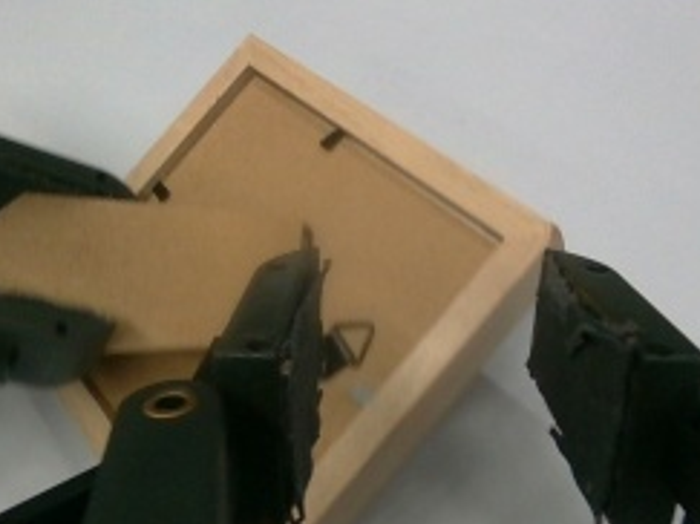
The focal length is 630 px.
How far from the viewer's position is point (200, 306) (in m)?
0.158

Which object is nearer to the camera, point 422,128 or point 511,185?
point 511,185

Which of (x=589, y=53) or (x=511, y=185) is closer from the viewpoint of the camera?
(x=511, y=185)

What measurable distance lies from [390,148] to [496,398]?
0.278ft

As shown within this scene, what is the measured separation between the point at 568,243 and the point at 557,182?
0.100 feet

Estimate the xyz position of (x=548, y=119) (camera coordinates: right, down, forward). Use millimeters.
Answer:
(85, -61, 267)

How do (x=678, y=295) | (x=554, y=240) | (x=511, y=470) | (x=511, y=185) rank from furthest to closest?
1. (x=511, y=185)
2. (x=678, y=295)
3. (x=511, y=470)
4. (x=554, y=240)

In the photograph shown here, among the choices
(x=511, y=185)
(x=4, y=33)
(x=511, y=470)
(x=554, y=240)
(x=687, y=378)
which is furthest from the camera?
(x=4, y=33)

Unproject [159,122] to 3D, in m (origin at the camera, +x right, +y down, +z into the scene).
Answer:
(-0.088, -0.065, 0.295)

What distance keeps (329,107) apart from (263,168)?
2.6cm

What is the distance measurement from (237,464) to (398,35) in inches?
11.16

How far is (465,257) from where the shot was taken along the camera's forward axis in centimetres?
15.2

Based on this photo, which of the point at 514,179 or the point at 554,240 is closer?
the point at 554,240

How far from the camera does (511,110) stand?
27.2 cm

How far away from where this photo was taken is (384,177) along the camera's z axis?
16.8cm

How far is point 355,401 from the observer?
0.151 meters

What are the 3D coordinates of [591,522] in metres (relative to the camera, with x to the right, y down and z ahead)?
(0.066, 0.071, 0.167)

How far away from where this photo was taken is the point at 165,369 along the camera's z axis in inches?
6.72

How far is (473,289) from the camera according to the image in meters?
0.144

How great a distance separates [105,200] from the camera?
0.165m

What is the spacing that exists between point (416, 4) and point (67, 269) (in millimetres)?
247

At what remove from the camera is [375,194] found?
0.549 feet

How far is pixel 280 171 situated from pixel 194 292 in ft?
0.149
